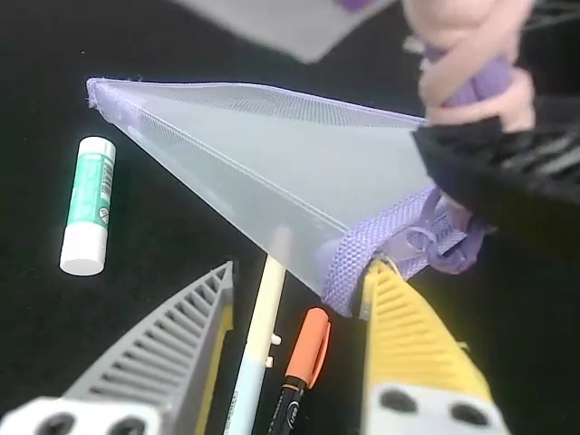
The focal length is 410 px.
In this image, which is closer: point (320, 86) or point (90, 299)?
point (90, 299)
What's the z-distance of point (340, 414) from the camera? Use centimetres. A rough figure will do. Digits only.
20
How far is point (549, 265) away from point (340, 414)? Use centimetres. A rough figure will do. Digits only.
18
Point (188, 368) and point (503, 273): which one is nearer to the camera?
point (188, 368)
